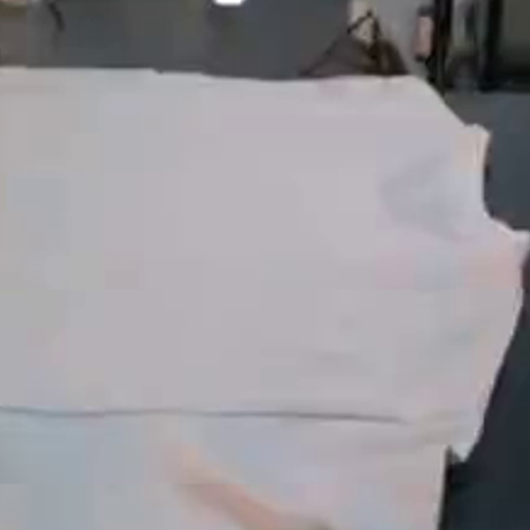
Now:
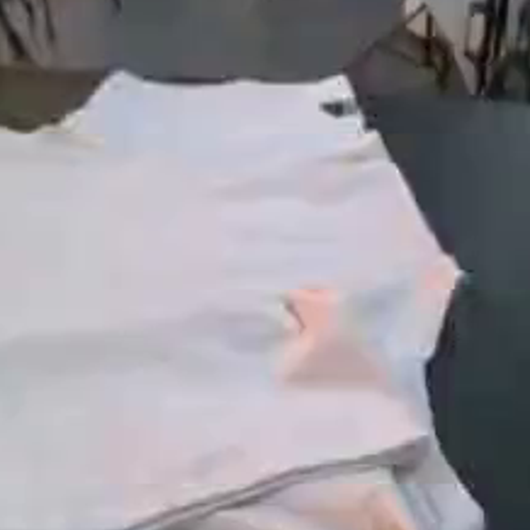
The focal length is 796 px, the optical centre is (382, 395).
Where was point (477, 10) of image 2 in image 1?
[424, 15]
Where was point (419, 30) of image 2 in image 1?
[365, 36]
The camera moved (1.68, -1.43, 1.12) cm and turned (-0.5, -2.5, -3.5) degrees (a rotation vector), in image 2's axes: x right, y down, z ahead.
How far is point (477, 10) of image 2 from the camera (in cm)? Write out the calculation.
In image 1: (424, 15)
Lens distortion: small
With the camera's turn undone = (424, 15) rotated by (0.5, 2.5, 3.5) degrees = (483, 9)
Shift in x = 483 - 477 = 6 px, too small to triangulate
Depth ≈ 215.0 cm
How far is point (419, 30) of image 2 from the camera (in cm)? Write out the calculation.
In image 1: (365, 36)
Lens distortion: small
With the camera's turn undone = (365, 36) rotated by (0.5, 2.5, 3.5) degrees = (422, 28)
Shift in x = 422 - 419 = 3 px, too small to triangulate
Depth ≈ 346.9 cm
